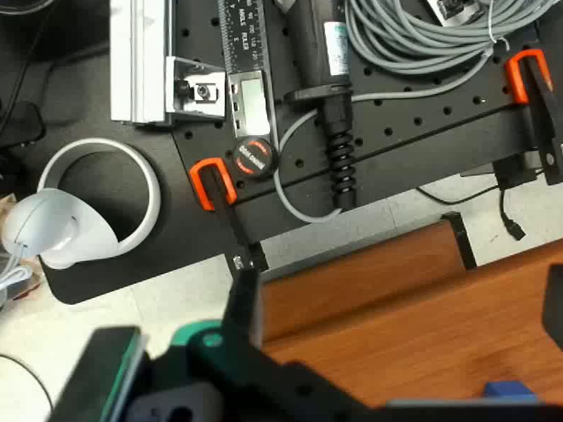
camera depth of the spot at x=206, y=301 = 127.9 centimetres.
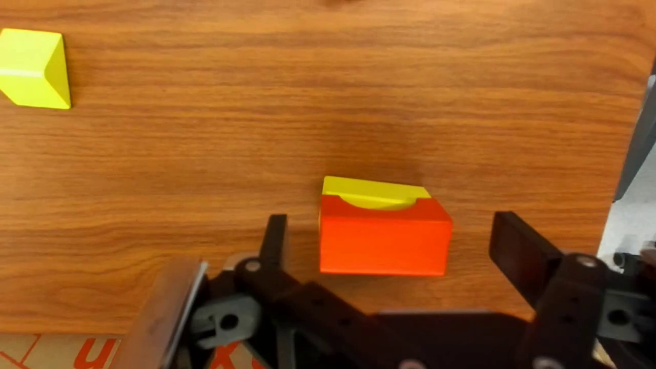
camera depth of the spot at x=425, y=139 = 22.6 centimetres.
